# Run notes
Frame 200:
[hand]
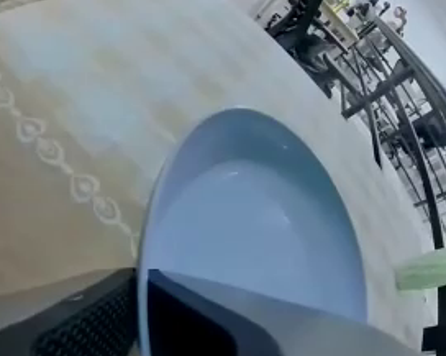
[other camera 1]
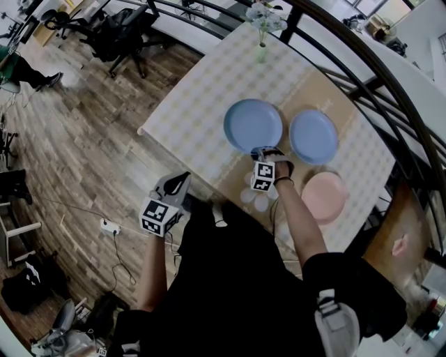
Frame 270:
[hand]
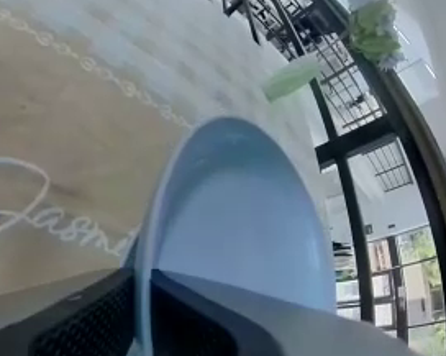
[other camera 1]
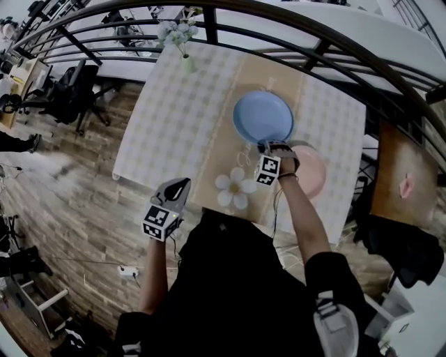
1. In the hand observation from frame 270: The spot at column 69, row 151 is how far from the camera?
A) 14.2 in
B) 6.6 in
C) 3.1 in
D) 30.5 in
B
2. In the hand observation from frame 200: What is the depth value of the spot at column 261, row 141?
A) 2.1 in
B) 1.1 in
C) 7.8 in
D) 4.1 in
C
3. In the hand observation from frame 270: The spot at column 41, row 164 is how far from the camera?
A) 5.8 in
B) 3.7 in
A
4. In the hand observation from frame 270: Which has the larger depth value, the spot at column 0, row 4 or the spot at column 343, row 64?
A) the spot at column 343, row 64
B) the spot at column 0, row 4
A
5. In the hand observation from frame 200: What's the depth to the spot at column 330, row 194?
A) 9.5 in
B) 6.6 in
A
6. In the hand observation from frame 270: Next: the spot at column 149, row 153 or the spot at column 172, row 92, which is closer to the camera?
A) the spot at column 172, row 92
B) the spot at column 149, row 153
B
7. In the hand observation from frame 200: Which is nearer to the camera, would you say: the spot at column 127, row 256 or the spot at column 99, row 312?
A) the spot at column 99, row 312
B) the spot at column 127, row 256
A
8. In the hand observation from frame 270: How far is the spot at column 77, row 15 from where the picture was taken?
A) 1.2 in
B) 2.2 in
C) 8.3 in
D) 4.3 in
C
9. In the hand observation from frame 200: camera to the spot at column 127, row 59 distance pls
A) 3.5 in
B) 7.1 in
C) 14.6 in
B
